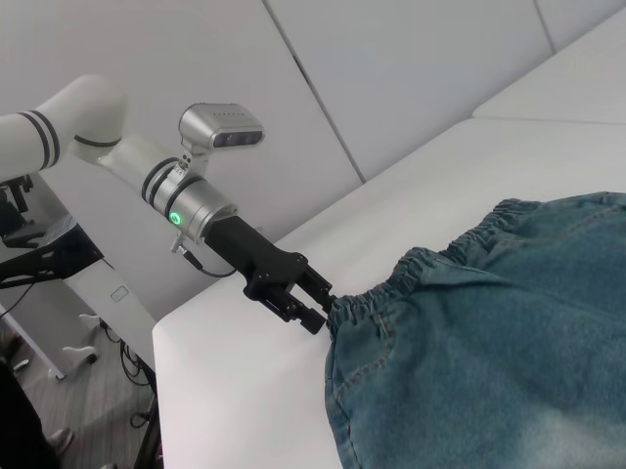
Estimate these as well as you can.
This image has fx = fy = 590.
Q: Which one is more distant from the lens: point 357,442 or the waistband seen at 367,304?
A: The waistband seen at 367,304
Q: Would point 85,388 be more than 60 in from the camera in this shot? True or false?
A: True
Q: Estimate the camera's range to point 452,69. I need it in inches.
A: 38.2 in
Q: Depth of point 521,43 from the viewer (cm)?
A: 99.4 cm
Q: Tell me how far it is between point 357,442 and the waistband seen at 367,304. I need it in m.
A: 0.149 m
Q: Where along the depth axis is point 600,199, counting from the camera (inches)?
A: 20.6 in
